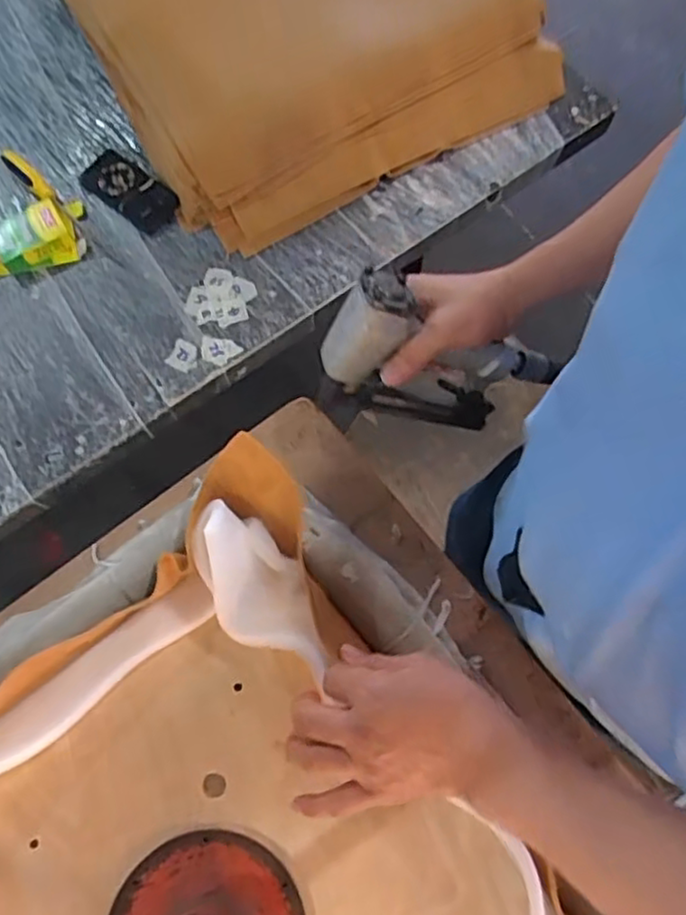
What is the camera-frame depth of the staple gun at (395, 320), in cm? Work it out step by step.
Opposite edges: (321, 365), (562, 365)
Actual size across the view ≈ 21.9 cm
Apparent size = 562 − 321 = 241 px
Focal length ≈ 680 px
Depth = focal length × actual size / apparent size = 680 × 21.9 / 241 = 61.8 cm
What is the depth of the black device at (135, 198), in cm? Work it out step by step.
Opposite edges: (92, 162), (172, 222)
Actual size across the view ≈ 16.2 cm
Apparent size = √((172 − 92)² + (222 − 162)²) = 100 px
Depth = focal length × actual size / apparent size = 680 × 16.2 / 100 = 110.2 cm
